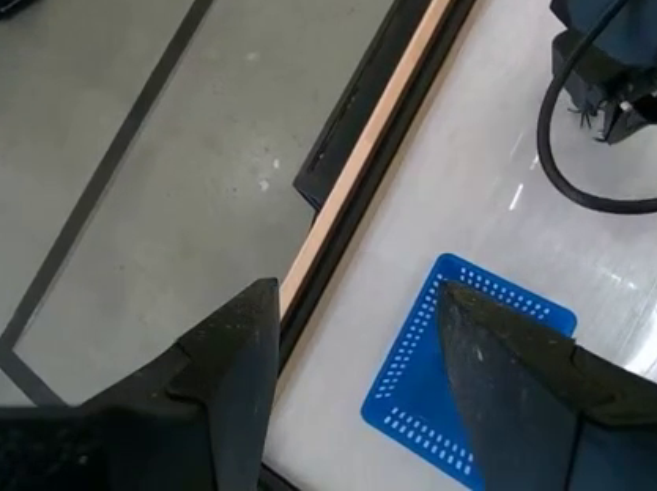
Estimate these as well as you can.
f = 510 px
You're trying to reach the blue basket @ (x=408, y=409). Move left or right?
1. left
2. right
2

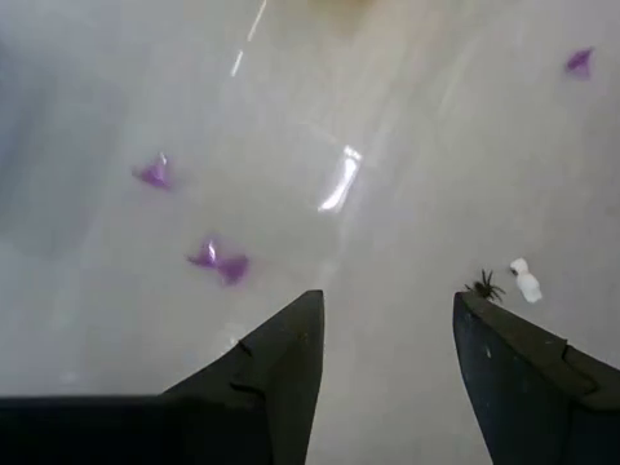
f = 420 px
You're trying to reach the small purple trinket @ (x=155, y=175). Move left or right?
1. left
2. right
1

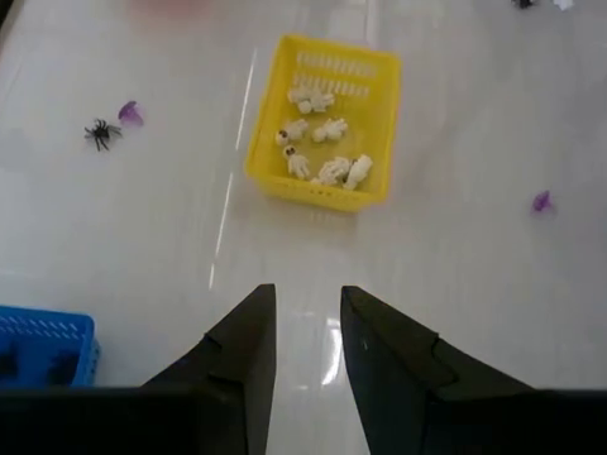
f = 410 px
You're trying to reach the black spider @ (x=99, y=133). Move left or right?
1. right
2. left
2

